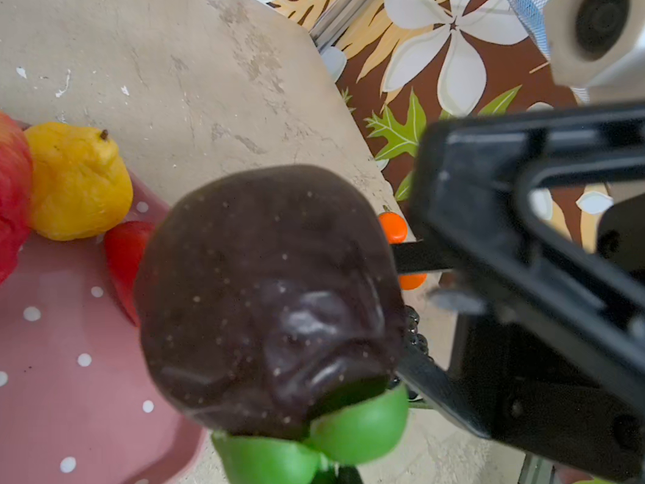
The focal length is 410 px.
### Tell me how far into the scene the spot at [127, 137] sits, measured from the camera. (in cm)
~30.5 cm

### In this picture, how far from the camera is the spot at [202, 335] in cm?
~6.7 cm

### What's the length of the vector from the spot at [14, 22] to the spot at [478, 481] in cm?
~55.9 cm

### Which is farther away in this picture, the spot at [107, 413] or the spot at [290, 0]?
the spot at [290, 0]

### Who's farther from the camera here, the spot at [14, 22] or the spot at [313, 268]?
the spot at [14, 22]

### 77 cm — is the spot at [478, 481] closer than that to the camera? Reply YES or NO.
YES

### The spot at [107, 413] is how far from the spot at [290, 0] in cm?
~67.3 cm

